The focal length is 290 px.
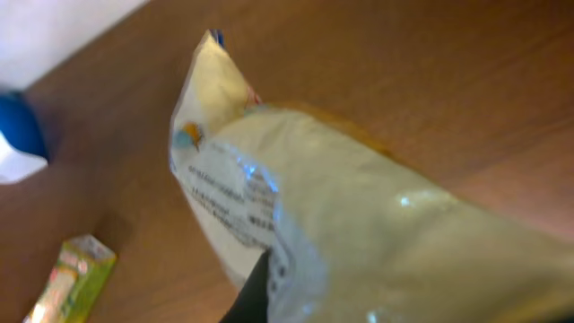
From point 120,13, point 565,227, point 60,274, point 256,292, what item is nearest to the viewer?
point 256,292

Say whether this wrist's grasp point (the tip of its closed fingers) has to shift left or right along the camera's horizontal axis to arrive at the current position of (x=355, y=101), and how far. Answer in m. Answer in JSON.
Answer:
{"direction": "right", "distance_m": 0.087}

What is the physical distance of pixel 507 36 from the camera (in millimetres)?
325

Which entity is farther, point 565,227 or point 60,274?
point 60,274

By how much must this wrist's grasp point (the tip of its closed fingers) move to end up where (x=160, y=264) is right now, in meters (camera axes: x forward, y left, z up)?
(0.297, 0.167, -0.106)

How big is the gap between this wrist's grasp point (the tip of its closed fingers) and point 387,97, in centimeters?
30.3

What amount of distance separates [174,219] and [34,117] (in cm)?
30.4

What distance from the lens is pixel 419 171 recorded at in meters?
0.331

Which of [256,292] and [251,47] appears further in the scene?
[251,47]

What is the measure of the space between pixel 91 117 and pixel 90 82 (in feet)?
0.190

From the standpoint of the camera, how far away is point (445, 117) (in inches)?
13.00

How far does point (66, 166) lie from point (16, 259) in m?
0.166

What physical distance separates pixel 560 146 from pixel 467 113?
0.306 ft

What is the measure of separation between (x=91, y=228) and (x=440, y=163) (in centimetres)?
47.9

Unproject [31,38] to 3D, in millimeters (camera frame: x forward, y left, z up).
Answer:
(406, 356, 172)

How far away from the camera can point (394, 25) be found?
35.6 centimetres

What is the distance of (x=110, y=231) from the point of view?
41.6 cm

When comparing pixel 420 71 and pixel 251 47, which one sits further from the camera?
pixel 251 47

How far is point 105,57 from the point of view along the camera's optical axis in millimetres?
454

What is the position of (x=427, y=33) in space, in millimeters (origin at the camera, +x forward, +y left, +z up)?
(346, -171, 152)

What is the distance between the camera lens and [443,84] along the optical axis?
1.100 ft

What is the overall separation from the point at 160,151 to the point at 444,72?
15.01 inches

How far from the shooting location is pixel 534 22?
0.321 meters

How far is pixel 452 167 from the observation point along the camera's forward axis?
1.058ft

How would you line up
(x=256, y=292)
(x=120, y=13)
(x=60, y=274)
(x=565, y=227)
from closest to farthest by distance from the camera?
(x=256, y=292)
(x=565, y=227)
(x=60, y=274)
(x=120, y=13)

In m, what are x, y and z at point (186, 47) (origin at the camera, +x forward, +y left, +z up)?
(0.422, 0.142, 0.165)

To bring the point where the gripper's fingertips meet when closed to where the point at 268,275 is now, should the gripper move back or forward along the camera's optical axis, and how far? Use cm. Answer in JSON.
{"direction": "back", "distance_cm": 2.0}
